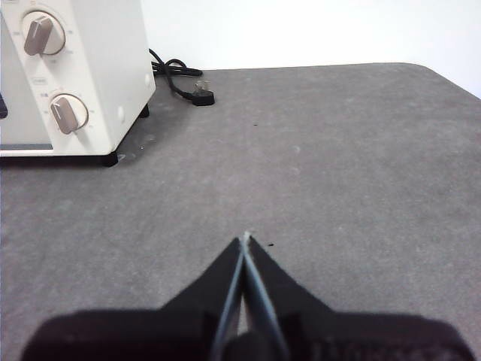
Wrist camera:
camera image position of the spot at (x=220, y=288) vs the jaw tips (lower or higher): lower
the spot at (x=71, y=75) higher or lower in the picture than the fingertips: higher
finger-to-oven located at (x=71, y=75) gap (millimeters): 279
